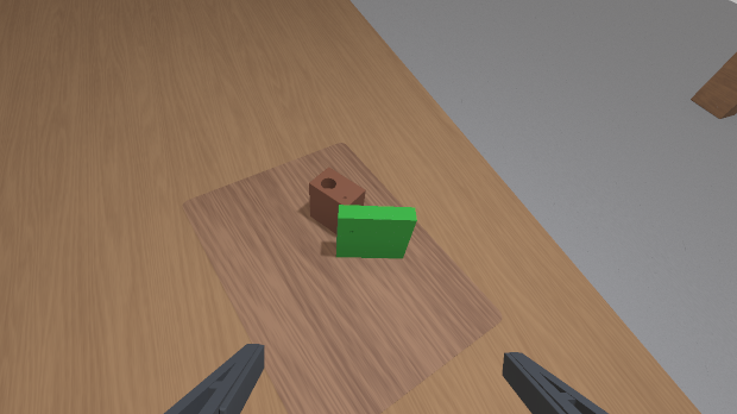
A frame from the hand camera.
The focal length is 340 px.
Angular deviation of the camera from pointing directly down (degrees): 40
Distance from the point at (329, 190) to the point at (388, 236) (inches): 4.2
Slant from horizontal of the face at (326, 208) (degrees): 90
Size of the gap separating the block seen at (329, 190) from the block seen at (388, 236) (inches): 0.4
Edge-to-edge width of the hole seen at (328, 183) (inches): 0.9
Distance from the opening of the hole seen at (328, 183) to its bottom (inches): 0.8
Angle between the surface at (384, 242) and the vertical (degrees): 0
